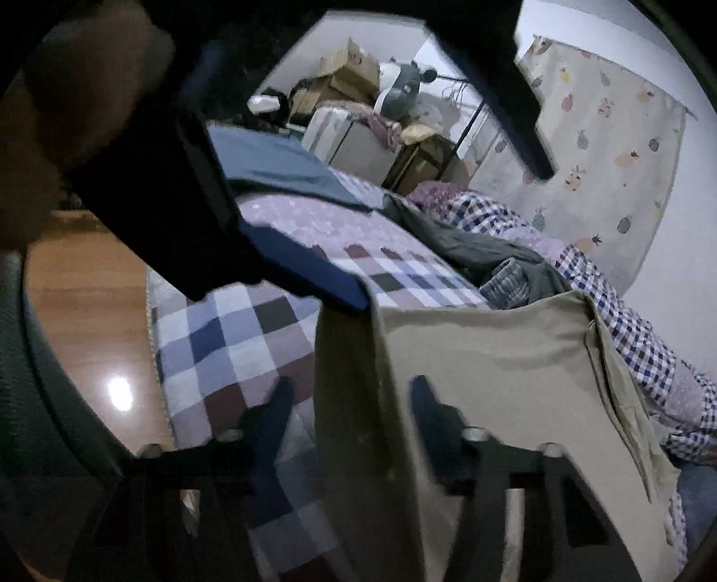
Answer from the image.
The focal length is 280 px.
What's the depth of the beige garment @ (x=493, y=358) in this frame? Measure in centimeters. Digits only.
17.9
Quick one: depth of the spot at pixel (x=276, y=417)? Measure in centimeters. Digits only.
8.7
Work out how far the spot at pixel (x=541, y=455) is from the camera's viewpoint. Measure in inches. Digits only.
2.4
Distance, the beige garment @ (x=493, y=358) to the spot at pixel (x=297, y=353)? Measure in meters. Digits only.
0.136
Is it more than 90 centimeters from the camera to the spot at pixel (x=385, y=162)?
Yes
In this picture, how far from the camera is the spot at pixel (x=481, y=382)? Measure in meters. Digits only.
0.155
